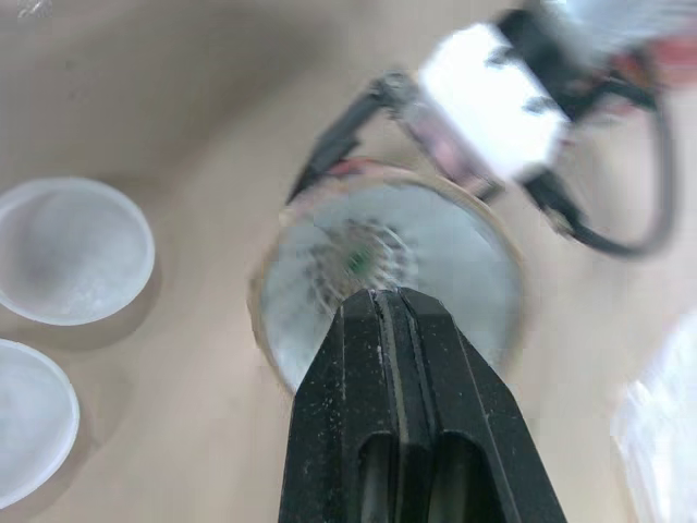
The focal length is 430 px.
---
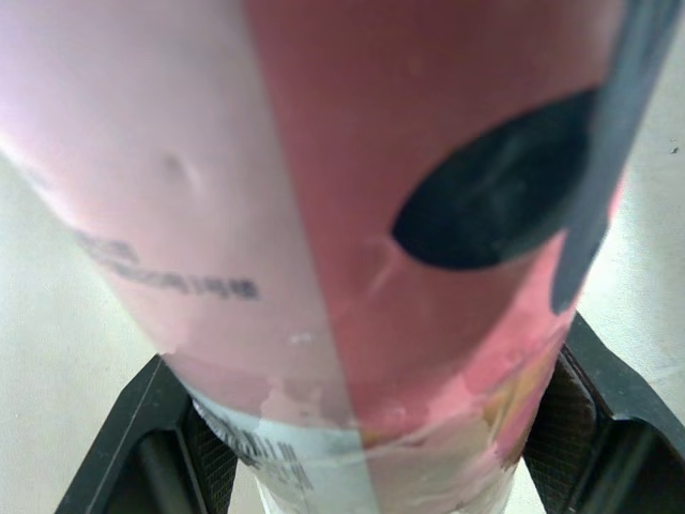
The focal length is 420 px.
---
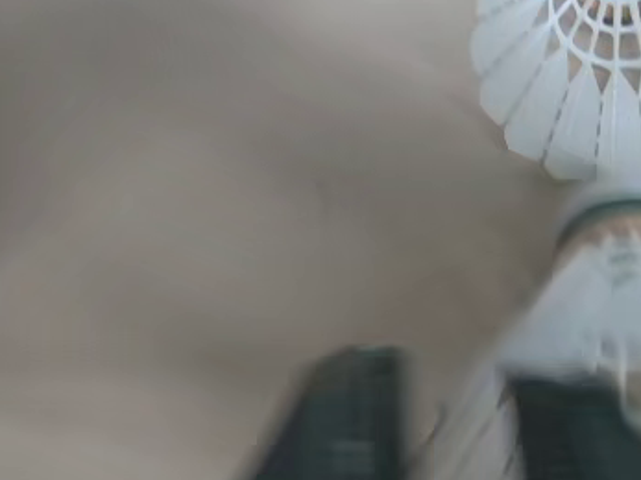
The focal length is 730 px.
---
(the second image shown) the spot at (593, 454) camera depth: 0.06 m.
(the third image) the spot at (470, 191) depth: 0.18 m.
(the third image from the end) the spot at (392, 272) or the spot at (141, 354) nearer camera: The spot at (392, 272).
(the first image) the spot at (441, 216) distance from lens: 0.12 m.
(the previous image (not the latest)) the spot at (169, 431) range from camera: 0.06 m.
